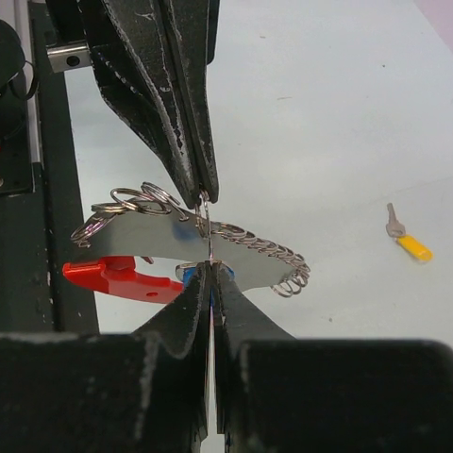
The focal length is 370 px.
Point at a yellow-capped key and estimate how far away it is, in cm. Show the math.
Pixel: (395, 230)
Edge pixels: (389, 218), (424, 261)
Apparent span = √((424 - 389)² + (261 - 218)²) = 55 px
Physical span ≈ 7.0 cm
Depth = focal length · physical span / apparent span = 370 · 7.0 / 55 = 47.1 cm
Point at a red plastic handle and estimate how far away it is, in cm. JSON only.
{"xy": [112, 276], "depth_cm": 17.9}
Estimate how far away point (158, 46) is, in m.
0.130
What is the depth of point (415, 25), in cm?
69.6
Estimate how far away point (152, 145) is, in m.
0.161
